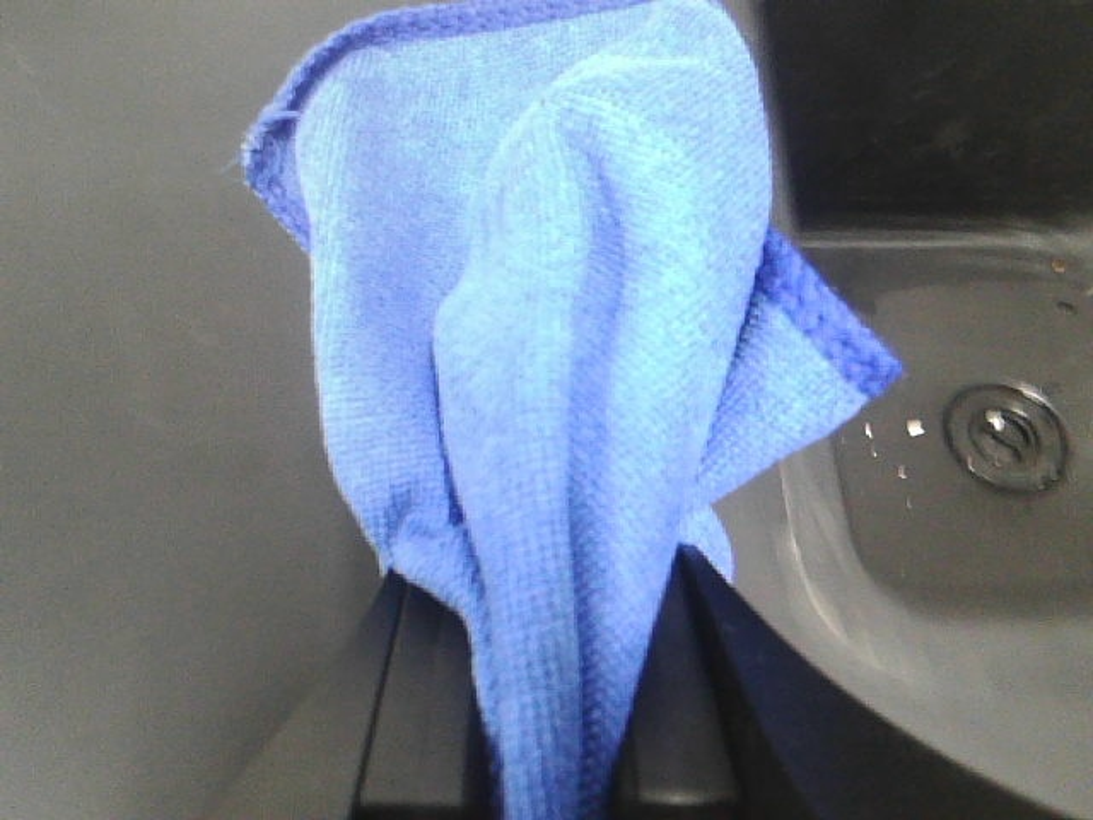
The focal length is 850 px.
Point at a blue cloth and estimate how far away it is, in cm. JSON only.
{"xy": [564, 342], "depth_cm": 10.1}
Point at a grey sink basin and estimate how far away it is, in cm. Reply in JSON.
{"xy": [957, 583], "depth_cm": 64.0}
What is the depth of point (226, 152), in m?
0.434
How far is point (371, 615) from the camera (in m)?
0.094
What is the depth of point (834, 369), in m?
0.112
